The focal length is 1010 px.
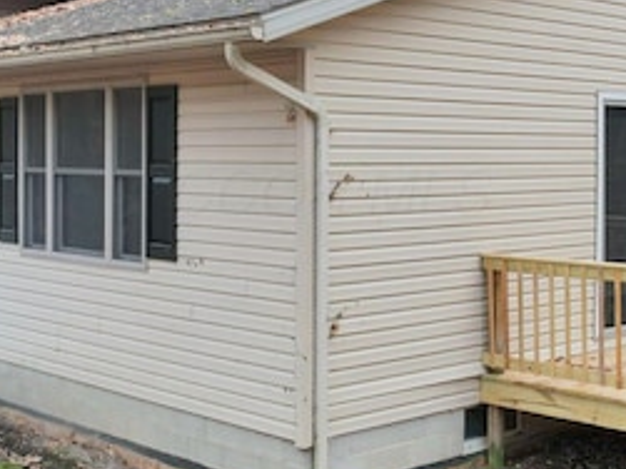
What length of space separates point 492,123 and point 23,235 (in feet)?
12.5

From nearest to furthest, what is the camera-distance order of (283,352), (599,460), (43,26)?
(283,352)
(599,460)
(43,26)

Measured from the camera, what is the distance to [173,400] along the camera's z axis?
6.72 metres

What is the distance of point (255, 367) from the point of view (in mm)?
6095

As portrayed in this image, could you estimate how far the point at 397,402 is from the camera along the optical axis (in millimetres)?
6190

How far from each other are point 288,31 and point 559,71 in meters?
2.58

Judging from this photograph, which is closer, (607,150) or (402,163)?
(402,163)

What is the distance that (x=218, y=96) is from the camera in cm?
620

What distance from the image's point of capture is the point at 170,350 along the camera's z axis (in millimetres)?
6698

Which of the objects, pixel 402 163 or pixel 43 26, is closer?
pixel 402 163

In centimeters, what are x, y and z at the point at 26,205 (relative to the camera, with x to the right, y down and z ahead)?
(-225, -23, 799)

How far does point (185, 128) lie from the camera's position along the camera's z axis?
21.2 feet

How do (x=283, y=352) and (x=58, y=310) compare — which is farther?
(x=58, y=310)

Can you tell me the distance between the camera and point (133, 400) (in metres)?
7.06

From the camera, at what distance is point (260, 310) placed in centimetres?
603

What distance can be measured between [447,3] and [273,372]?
254cm

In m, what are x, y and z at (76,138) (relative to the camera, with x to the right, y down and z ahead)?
(-1.73, -0.71, 7.41)

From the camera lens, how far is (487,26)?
21.6ft

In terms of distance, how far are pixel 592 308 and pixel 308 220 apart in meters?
2.63

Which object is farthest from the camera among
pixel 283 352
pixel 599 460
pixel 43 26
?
pixel 43 26

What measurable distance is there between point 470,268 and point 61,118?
3255mm

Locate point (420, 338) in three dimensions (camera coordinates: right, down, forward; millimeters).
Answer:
(664, 636, 6284)

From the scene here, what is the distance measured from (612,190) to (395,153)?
2.31 meters
